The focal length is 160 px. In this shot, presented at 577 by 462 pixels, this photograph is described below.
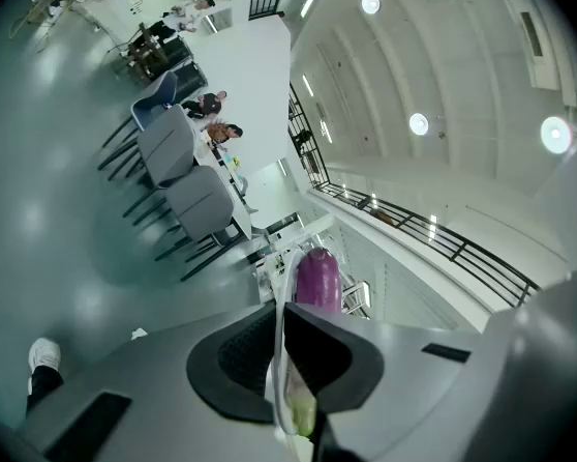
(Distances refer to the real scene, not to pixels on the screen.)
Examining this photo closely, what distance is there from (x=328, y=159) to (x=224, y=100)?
6.474m

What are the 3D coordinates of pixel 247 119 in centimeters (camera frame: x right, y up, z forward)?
(-100.6, 283.7, 338.7)

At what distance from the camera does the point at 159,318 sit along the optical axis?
2.607 feet

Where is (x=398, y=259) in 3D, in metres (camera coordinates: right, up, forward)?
(1.896, -0.493, 2.401)

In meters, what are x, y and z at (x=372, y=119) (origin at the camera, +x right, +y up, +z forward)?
(3.449, 4.427, 5.112)

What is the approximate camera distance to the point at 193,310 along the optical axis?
1.184 m

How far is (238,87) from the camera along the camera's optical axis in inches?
116.65

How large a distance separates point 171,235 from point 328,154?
869.1 cm

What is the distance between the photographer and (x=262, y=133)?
3629 mm

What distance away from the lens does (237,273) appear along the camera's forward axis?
2.701 metres

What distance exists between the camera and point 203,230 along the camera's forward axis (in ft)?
3.065

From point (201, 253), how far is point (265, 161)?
3335mm

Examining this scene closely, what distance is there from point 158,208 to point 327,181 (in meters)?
6.120

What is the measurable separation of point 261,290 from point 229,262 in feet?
4.338

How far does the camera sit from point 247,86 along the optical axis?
301.3cm

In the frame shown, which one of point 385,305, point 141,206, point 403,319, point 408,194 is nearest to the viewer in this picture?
point 141,206

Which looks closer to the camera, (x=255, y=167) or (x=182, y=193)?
(x=182, y=193)

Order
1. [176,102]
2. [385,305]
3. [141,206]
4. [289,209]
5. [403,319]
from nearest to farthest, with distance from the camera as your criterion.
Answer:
1. [141,206]
2. [176,102]
3. [403,319]
4. [385,305]
5. [289,209]

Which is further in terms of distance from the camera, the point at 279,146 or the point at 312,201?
the point at 312,201

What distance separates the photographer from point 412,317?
2.988m

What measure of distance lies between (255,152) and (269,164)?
47.1cm

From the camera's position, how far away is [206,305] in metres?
1.406

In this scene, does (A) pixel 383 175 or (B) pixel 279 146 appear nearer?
(B) pixel 279 146
